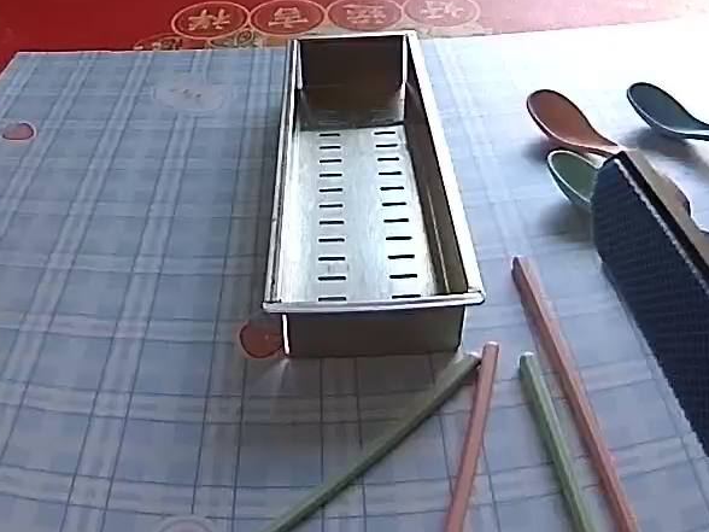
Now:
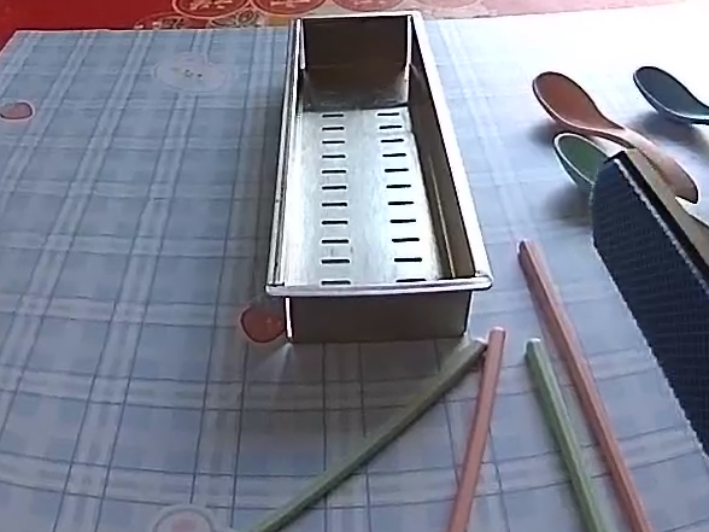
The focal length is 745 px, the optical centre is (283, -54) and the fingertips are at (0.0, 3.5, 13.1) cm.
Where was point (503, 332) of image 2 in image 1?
[497, 346]
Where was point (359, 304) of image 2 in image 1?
[356, 320]
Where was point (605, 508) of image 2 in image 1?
[597, 518]
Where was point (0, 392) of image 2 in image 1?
[4, 407]
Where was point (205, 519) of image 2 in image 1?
[205, 529]
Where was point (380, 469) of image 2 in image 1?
[376, 479]
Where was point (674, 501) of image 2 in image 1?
[666, 510]
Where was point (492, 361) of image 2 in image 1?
[486, 374]
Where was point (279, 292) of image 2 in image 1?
[276, 308]
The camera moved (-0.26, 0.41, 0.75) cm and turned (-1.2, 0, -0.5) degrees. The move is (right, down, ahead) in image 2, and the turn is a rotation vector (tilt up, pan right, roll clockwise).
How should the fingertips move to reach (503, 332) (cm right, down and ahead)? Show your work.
Same point in image 1: (497, 346)
Lens distortion: large, but it has little effect on this depth
Corrected for the turn = (497, 346) rotated by (1.2, 0, 0.5) degrees = (491, 328)
Disparity in x = 491 - 503 = -12 px
Pixels from centre = 491 - 283 = 208 px
Depth = (focal length * move right - pixels from centre * move ahead) / disparity = (745 * (-0.26) - 208 * 0.75) / (-12) = (-193.7 - 156) / (-12) = -349.7 / (-12) = 29.1 cm
Right of the camera: about 9.9 cm
Down from the camera: about 17.2 cm
Offset = (right, down, depth) - fingertips = (9.9, 17.2, 29.1) - (0.0, 3.5, 13.1) = (9.9, 13.7, 16.0) cm
If I closed now, would that point be between the fingertips? no
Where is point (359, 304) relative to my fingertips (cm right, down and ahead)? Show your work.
Same point in image 1: (356, 320)
Lens distortion: too large to triangulate
Estimated depth: about 29.4 cm
Right of the camera: about 3.3 cm
Down from the camera: about 15.5 cm
Offset = (right, down, depth) - fingertips = (3.3, 15.5, 29.4) - (0.0, 3.5, 13.1) = (3.3, 12.0, 16.3) cm
If I closed now, would that point be between the fingertips? no
